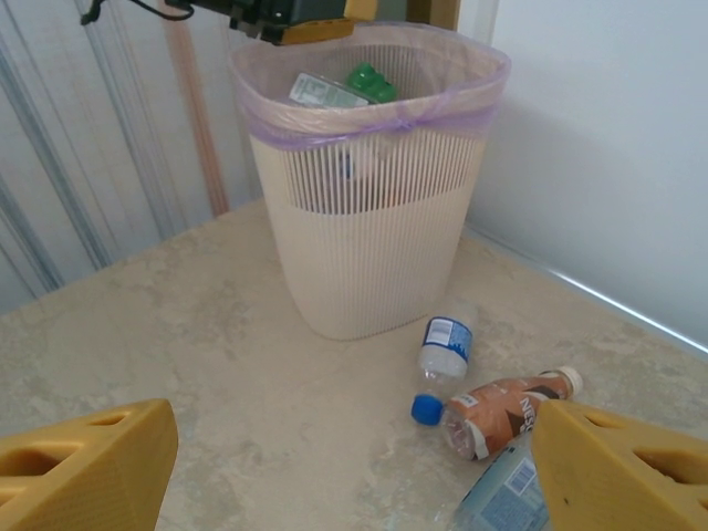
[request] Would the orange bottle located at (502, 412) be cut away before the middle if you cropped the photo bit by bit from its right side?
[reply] yes
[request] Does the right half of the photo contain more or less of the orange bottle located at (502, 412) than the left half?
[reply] more
